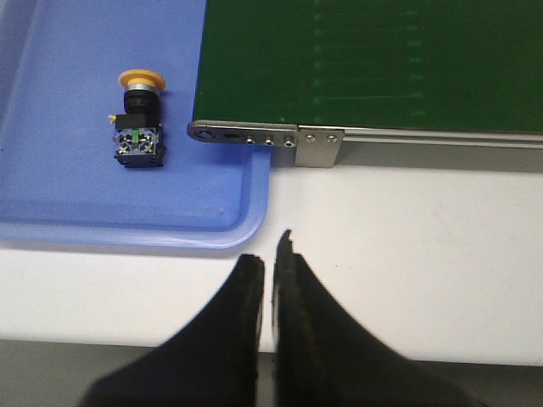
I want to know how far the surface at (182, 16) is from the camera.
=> 39.8 centimeters
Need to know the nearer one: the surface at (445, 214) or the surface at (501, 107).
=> The surface at (501, 107)
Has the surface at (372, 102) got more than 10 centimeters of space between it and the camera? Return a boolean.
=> True
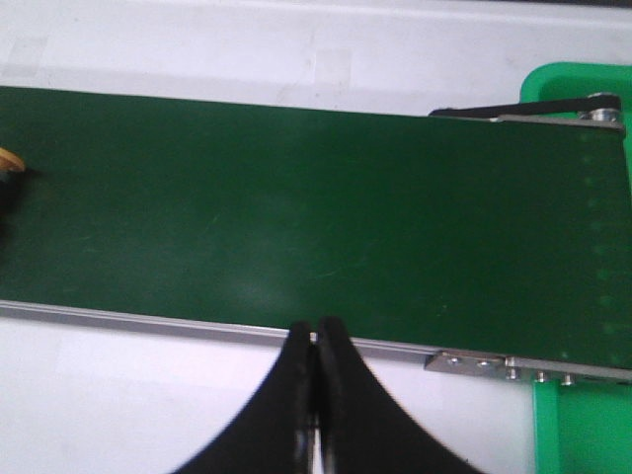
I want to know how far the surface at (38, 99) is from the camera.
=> 34.5 centimeters
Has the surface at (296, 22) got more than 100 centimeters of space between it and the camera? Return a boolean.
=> False
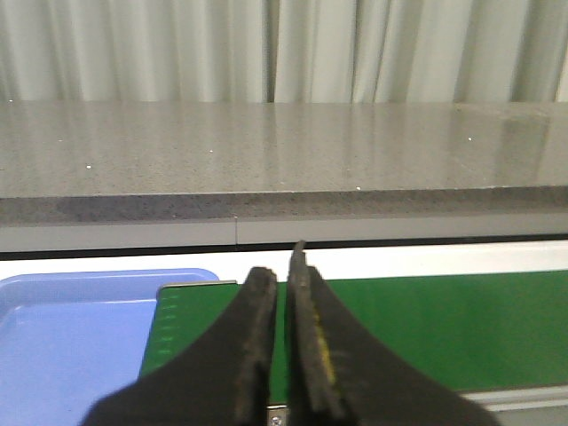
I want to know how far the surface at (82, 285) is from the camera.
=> 51.3 centimeters
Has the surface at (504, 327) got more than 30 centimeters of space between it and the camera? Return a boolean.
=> True
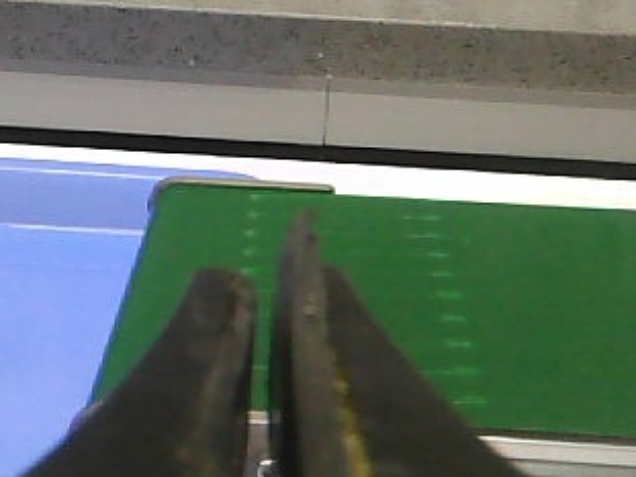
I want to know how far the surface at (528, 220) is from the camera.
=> 43.2 centimeters
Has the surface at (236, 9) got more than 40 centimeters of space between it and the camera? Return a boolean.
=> True
